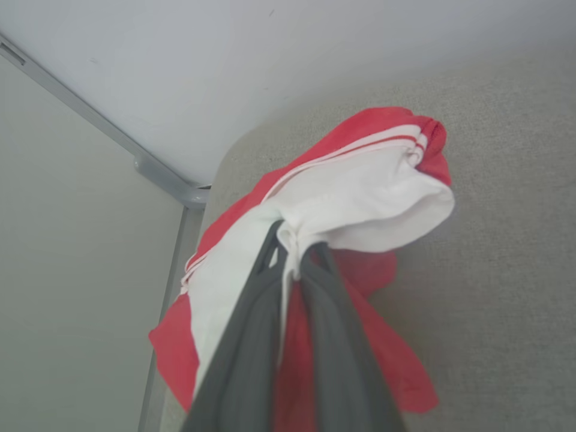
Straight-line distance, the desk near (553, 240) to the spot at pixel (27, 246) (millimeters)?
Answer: They're about 622 mm apart.
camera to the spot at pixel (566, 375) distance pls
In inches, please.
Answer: Approximately 5.6 in.
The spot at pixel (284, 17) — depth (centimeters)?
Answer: Depth: 38.0 cm.
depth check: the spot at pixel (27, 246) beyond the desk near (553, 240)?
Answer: Yes
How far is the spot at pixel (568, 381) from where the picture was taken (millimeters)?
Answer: Looks like 140 mm.
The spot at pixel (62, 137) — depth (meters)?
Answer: About 0.508 m.
